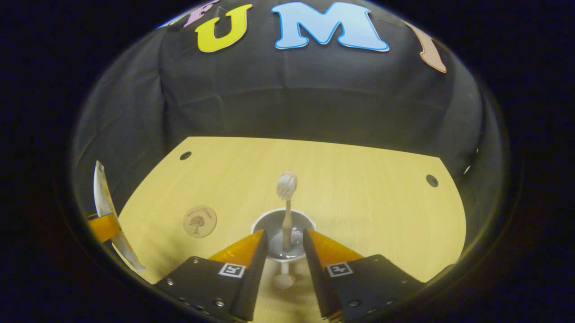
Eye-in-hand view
The round wooden coaster at (199,220) vs the white cup at (269,224): is the first one farther from the camera? Return a boolean. true
Point (234,225) vs point (298,128): is the first one farther from the camera? Return a boolean. false
Point (211,157) vs point (320,212): is the first one farther from the camera? Return a boolean. true
Point (217,242) vs point (252,179): is the first one farther from the camera? Return a boolean. false
Could you work out the distance between the white cup at (269,224) and the round wooden coaster at (199,220)? approximately 20.1 cm
From the camera's point of view, is point (264,160) more than 33 cm away? Return a boolean. true
